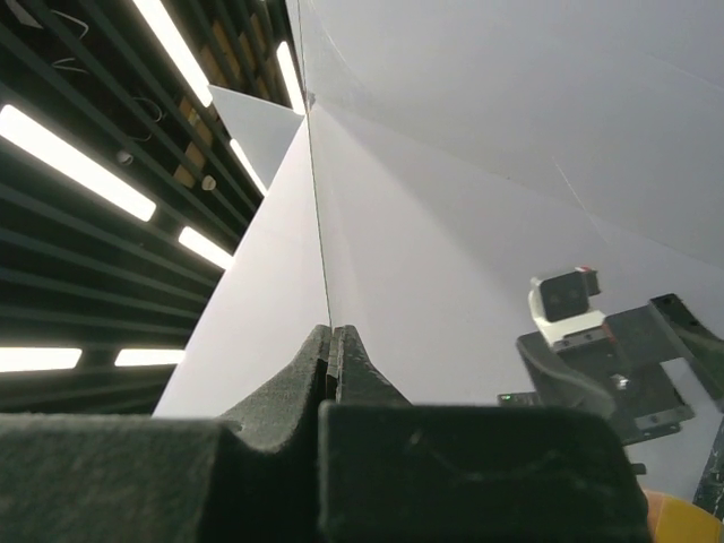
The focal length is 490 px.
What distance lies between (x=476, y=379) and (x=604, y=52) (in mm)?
578

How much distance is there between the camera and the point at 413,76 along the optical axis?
82.3 centimetres

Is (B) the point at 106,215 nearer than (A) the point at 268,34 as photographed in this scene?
Yes

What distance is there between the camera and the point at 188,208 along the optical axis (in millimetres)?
3208

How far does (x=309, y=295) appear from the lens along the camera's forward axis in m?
0.955

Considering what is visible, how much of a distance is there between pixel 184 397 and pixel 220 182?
276.5 centimetres

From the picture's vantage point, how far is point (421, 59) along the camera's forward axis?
2.520 feet

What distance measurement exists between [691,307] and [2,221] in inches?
93.59

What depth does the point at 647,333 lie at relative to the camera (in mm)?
422

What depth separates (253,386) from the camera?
36.56 inches

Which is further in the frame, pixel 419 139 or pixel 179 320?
pixel 179 320

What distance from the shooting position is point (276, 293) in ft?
3.141

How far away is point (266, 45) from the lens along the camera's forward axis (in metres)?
3.316

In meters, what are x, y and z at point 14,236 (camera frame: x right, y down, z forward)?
(-1.479, -0.147, 2.055)

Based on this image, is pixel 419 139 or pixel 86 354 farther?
pixel 86 354

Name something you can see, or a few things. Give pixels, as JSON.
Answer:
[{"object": "clear pane", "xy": [313, 170]}]

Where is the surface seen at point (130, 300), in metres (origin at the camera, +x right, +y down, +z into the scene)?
(-1.457, 0.182, 3.064)

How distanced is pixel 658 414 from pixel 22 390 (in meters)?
2.895
